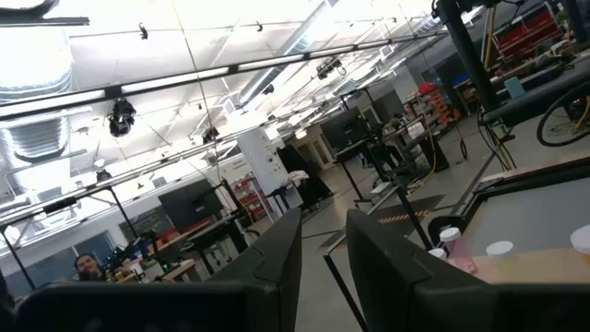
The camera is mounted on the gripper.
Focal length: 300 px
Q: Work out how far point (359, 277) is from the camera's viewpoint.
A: It's roughly 9.1 centimetres from the lens.
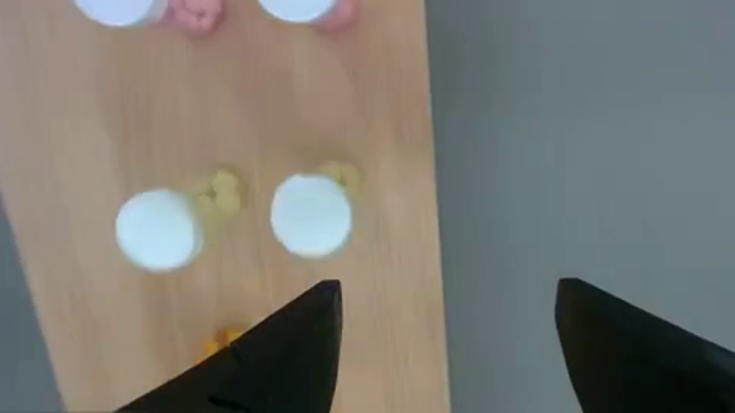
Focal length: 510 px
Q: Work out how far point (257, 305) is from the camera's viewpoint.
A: It's roughly 24.2 centimetres from the lens.
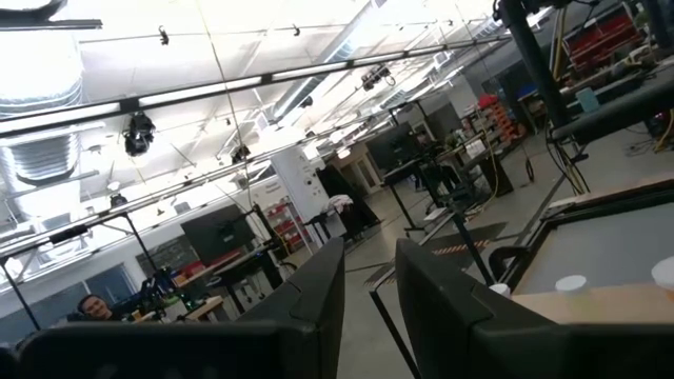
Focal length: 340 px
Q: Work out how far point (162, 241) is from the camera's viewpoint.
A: It's roughly 443.6 centimetres from the lens.
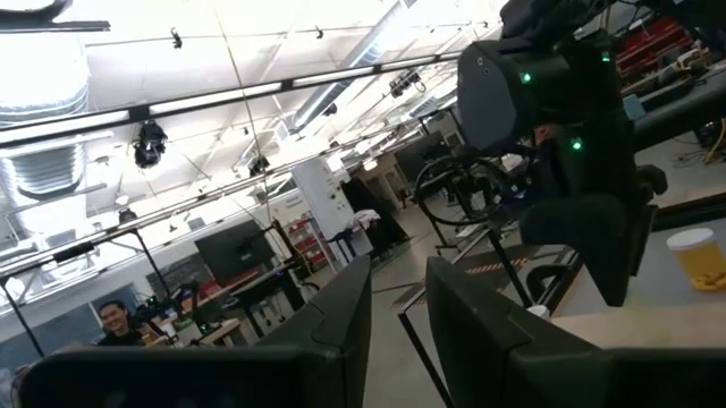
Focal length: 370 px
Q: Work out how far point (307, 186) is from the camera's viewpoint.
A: It's roughly 456.3 centimetres from the lens.
